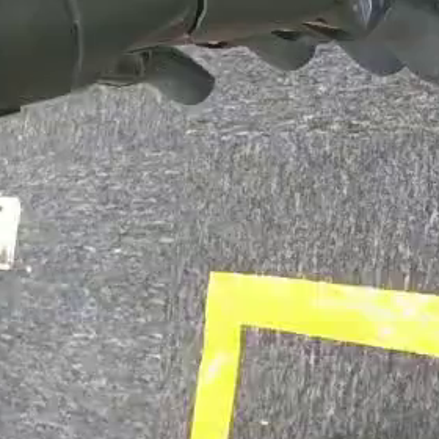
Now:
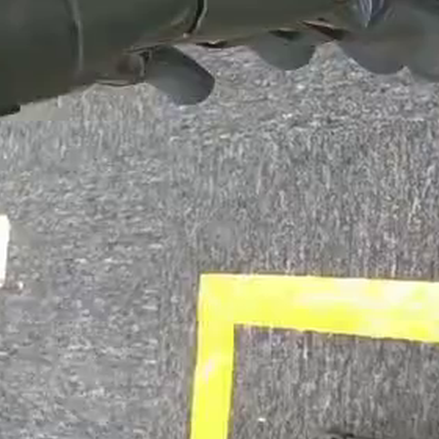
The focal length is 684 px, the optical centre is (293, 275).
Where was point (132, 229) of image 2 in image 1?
[144, 221]
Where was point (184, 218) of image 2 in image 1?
[196, 214]
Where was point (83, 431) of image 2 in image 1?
[83, 421]
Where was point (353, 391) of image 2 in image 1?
[358, 401]
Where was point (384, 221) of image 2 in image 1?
[400, 231]
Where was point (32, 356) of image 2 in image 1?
[36, 341]
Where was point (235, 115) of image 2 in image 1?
[255, 112]
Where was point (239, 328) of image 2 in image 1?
[245, 329]
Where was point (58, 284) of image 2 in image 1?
[66, 271]
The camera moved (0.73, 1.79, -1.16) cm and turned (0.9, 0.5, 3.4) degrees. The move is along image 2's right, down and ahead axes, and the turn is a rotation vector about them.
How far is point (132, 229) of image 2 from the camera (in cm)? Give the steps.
In image 1: (144, 221)
Lens distortion: small
Corrected for the turn = (144, 221) rotated by (-0.9, -0.5, -3.4) degrees = (135, 241)
Disparity in y = 241 - 229 = 12 px
Pixels from centre = 241 - 275 = -34 px
Depth = (focal length * move down - pixels from centre * move ahead) / disparity = (684 * 1.79 - (-34) * (-1.16)) / 12 = (1224.36 - 39.44) / 12 = 1184.92 / 12 = 98.7 cm
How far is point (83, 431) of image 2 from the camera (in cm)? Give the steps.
In image 1: (83, 421)
Lens distortion: small
Corrected for the turn = (83, 421) rotated by (-0.9, -0.5, -3.4) degrees = (85, 445)
Disparity in y = 445 - 431 = 14 px
Pixels from centre = 445 - 275 = 170 px
Depth = (focal length * move down - pixels from centre * move ahead) / disparity = (684 * 1.79 - 170 * (-1.16)) / 14 = (1224.36 - (-197.2)) / 14 = 1421.56 / 14 = 101.5 cm
